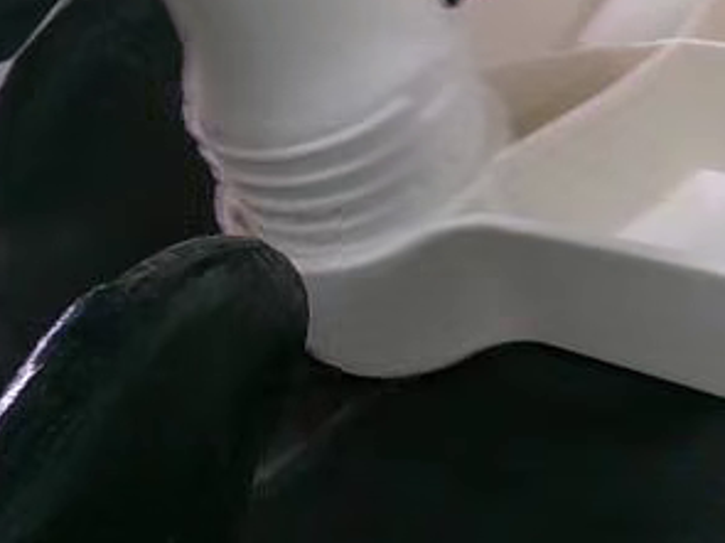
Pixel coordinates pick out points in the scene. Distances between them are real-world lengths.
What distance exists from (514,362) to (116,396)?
0.307 feet

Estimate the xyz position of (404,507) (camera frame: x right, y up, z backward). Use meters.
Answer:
(0.006, -0.034, -0.149)

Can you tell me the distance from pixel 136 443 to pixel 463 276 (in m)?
0.087

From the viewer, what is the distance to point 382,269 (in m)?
0.155

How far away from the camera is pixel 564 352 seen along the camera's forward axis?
0.512 ft

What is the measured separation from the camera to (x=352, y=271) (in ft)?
0.508

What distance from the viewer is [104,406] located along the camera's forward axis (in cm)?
7.2

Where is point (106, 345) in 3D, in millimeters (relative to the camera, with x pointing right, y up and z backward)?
(-18, -5, -76)

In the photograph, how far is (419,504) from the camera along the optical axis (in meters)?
0.149

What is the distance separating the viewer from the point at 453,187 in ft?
0.508

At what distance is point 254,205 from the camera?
157mm

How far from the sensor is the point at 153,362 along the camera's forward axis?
77mm

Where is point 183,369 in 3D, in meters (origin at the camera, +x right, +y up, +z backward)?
(-0.013, -0.007, -0.079)

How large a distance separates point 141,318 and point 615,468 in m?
0.086

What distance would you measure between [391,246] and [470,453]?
0.108 feet

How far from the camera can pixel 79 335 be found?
78mm

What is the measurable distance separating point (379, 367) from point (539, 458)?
0.031 meters
